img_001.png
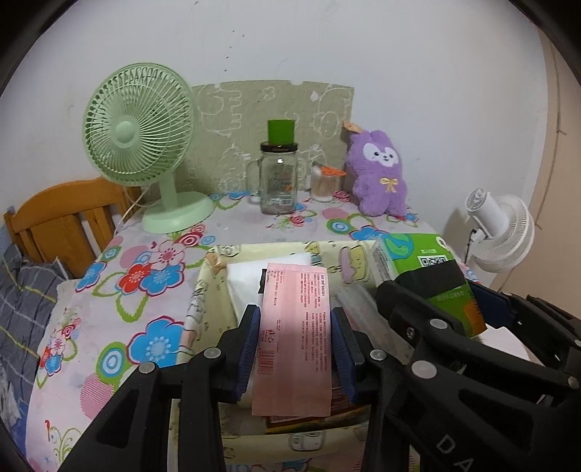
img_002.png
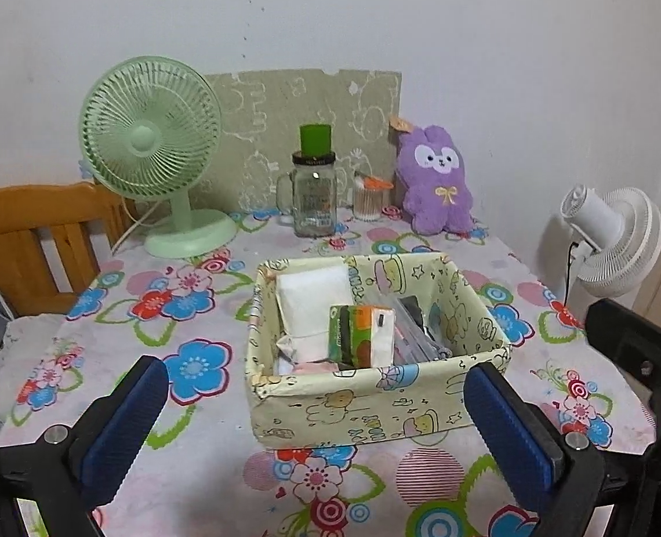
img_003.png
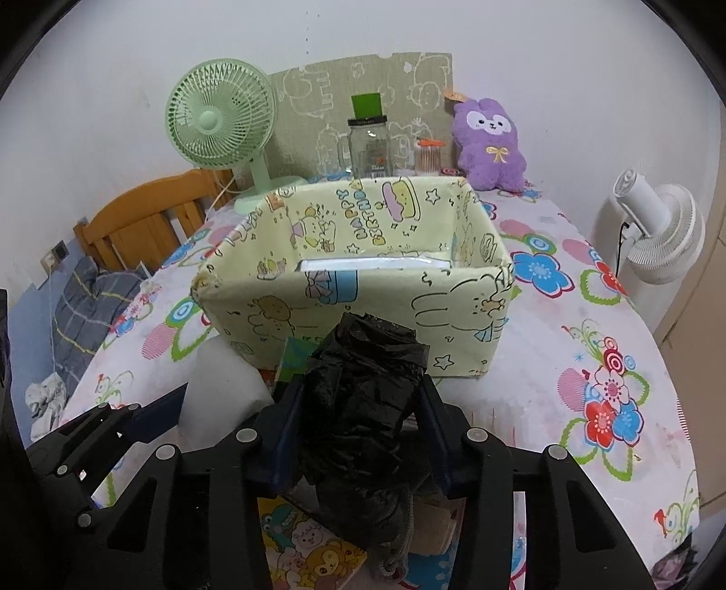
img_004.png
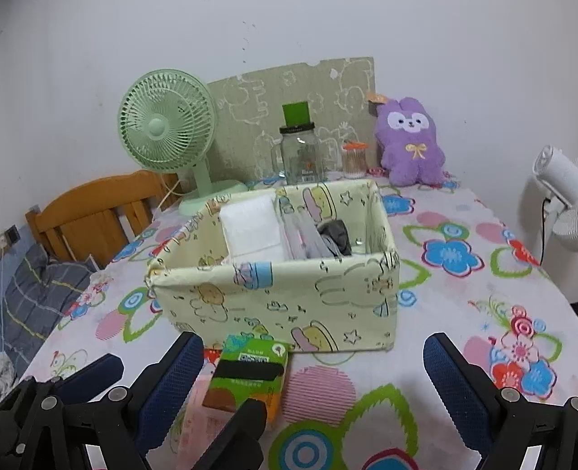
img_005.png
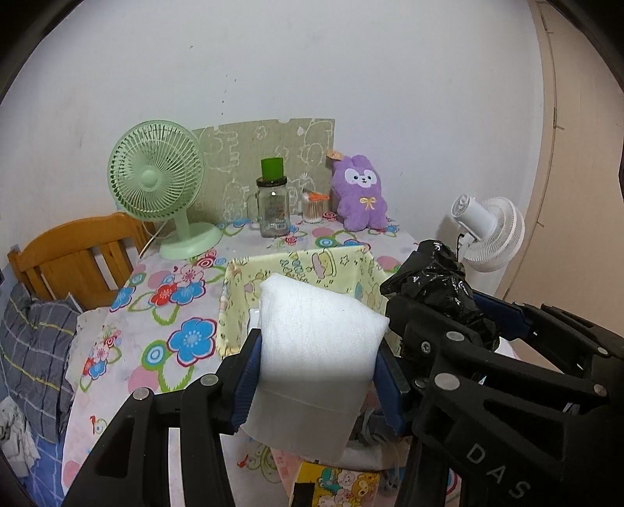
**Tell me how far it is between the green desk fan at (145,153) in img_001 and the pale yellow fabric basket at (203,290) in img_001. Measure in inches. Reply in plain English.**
Best guess: 10.4 inches.

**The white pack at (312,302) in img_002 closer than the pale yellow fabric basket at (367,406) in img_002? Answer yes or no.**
No.

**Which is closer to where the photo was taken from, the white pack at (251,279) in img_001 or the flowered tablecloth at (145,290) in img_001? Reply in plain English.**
Going with the white pack.

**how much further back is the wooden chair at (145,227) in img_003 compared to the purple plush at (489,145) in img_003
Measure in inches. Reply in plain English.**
I'd say 12.1 inches.

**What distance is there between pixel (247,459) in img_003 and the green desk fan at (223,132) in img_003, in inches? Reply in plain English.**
Approximately 18.6 inches.

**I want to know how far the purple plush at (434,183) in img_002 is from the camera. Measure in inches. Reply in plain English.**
It's 23.7 inches away.

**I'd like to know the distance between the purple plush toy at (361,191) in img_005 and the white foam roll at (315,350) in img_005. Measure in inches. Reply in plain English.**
Approximately 21.2 inches.

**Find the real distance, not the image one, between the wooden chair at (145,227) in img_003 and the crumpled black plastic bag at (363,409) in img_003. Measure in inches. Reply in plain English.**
Around 39.5 inches.

